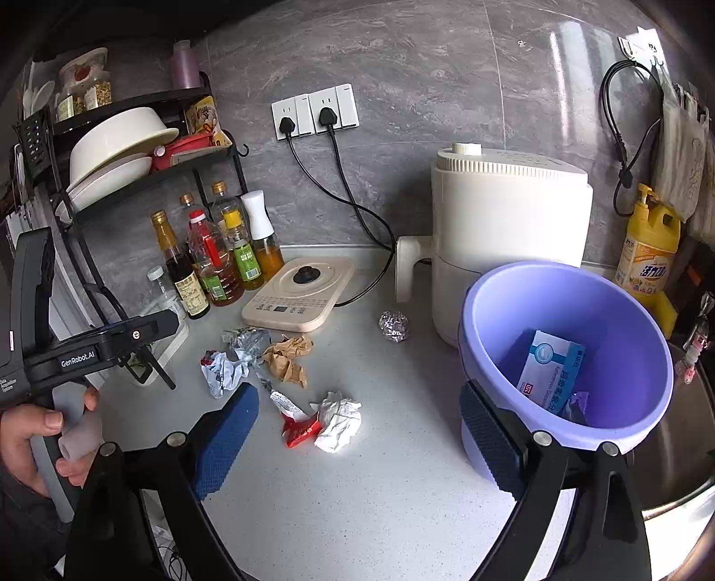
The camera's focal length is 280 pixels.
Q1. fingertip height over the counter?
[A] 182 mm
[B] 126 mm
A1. A

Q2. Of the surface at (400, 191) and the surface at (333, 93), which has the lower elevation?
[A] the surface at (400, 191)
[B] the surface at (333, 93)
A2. A

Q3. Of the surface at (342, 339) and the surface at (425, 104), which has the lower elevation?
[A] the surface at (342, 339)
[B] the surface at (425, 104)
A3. A

